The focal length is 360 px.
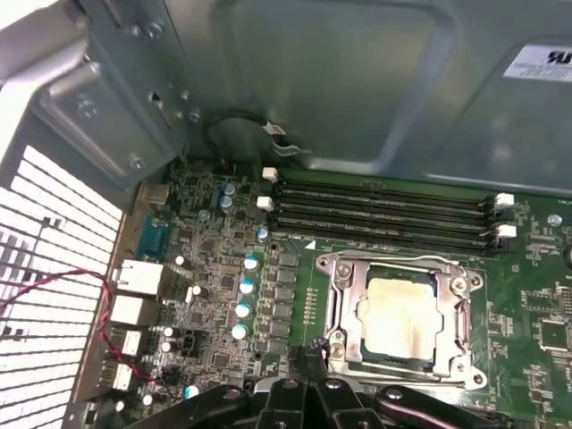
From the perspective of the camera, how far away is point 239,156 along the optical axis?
242 mm

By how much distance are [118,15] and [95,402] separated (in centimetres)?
18.1

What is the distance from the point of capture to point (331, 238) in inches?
9.09

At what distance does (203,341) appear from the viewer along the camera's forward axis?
0.213 meters

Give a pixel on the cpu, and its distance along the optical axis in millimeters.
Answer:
[399, 316], 206 millimeters

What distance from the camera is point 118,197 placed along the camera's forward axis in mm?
193

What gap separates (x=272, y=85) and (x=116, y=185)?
9.7 centimetres

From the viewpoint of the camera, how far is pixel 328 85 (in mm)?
169

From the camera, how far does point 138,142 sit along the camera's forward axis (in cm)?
16.7

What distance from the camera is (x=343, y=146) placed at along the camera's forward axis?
222mm

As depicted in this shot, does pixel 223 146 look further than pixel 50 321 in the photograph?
Yes

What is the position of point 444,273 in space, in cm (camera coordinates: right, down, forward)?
(9.8, 3.3, 21.7)

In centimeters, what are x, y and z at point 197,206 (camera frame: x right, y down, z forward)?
(-6.0, -0.9, 24.1)

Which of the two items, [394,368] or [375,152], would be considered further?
[375,152]

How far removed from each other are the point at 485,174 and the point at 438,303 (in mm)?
88

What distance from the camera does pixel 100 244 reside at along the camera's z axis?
183 mm

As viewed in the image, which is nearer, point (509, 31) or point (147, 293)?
point (509, 31)

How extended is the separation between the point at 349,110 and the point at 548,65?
84 mm
